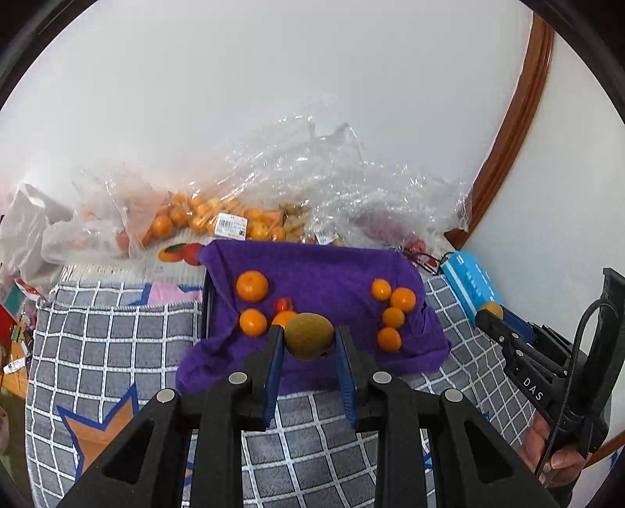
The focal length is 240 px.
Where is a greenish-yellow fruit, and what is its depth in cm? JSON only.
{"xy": [309, 334], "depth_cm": 11.2}
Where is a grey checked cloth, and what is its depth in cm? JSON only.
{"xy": [309, 461], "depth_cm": 19.3}
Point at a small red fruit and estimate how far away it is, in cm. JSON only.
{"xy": [283, 304], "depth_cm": 29.7}
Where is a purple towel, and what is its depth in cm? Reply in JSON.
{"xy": [328, 281], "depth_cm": 37.3}
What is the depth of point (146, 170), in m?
0.343
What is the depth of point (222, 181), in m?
0.340
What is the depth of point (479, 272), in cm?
39.7
